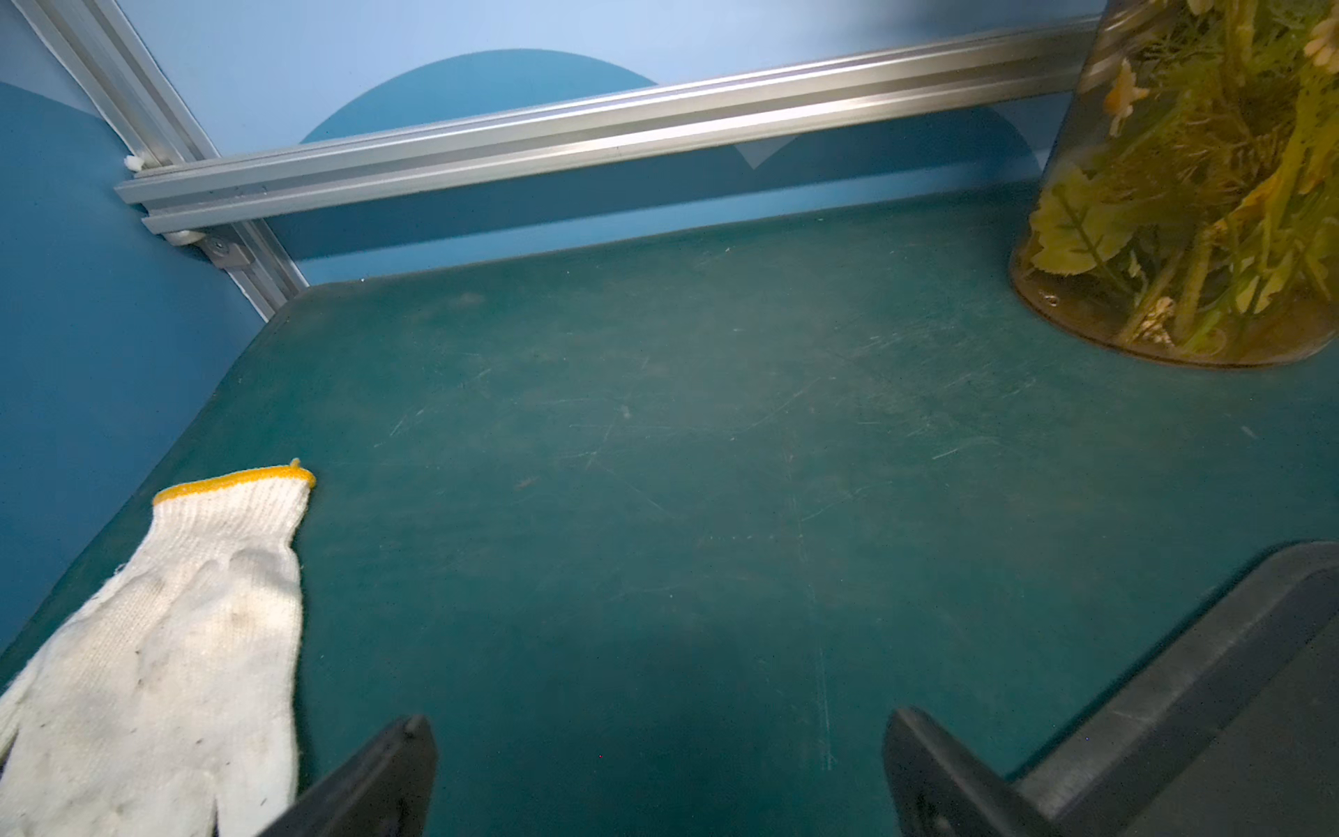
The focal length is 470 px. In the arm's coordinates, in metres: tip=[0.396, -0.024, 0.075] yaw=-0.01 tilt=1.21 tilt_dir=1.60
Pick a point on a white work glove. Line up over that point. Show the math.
White work glove: at (146, 710)
Going straight down, the gripper lands at: (684, 770)
Gap right in the image ≈ -0.189 m
Gap up in the image ≈ 0.019 m
Image right, in the arm's axes = (cos(yaw), sin(yaw)) = (cos(-0.01), sin(-0.01)) = (1.000, -0.010)
Image up, in the arm's axes = (-sin(yaw), cos(yaw)) = (0.010, 1.000)
Move = gap right × image right + gap up × image up = -0.189 × (1.000, -0.010) + 0.019 × (0.010, 1.000) = (-0.189, 0.021) m
Target = tip + move = (0.396, -0.024) + (-0.189, 0.021) = (0.207, -0.003) m
Distance to move = √((-0.189)² + 0.021²) = 0.190 m
Already lined up (within 0.02 m)? 0.190 ≥ 0.02, so no
